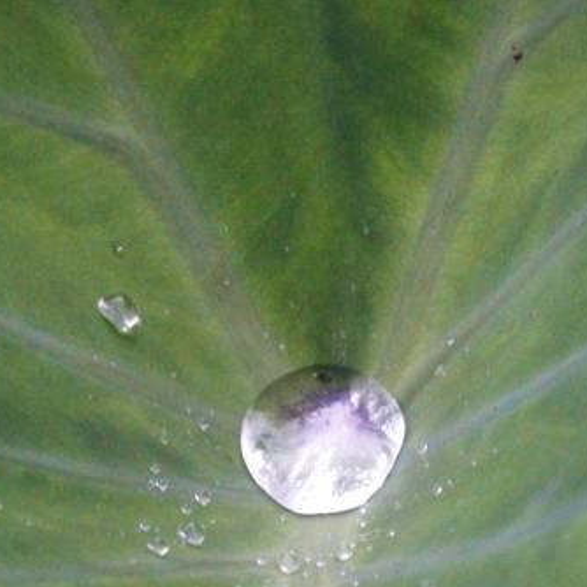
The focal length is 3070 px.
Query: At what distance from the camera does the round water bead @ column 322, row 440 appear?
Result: The depth is 29.8 centimetres.
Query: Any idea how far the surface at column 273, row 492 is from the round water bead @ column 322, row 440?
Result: It comes to 0.7 centimetres.
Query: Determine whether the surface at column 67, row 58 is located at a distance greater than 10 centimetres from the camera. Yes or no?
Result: yes
